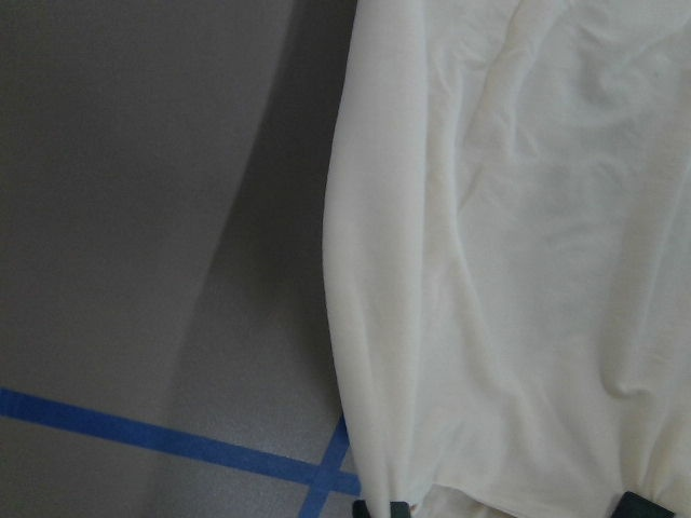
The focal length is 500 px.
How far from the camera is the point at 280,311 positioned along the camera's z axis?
0.205 metres

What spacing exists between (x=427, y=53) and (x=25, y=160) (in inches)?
6.04

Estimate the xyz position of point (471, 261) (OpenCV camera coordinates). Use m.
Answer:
(0.054, 0.000, 0.218)

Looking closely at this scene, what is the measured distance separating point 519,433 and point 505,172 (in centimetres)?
11.8

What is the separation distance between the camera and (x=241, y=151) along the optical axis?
0.190 m

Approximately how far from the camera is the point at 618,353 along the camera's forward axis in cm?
25.0

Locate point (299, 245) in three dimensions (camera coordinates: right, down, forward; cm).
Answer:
(-1.9, -0.7, 20.3)

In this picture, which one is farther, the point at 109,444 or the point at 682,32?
the point at 682,32

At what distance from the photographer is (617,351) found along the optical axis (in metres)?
0.250

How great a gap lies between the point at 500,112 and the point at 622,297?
11.6 centimetres

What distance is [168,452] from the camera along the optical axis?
19.9cm

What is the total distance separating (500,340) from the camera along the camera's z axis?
0.224 metres

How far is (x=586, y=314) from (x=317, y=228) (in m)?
0.143

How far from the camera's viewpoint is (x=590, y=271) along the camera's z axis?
0.249m

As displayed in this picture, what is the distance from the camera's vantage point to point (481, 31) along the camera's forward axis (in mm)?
212

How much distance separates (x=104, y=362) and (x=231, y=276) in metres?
0.056

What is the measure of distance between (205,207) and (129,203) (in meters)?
0.027

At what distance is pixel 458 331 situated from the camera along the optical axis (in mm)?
212

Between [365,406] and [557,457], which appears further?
[557,457]

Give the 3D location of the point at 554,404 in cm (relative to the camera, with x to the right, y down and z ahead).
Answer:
(9.8, 6.7, 23.6)

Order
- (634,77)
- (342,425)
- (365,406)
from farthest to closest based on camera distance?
(634,77) → (342,425) → (365,406)

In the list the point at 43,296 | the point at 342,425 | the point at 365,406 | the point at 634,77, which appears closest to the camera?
the point at 365,406

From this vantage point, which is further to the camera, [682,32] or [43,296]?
[682,32]
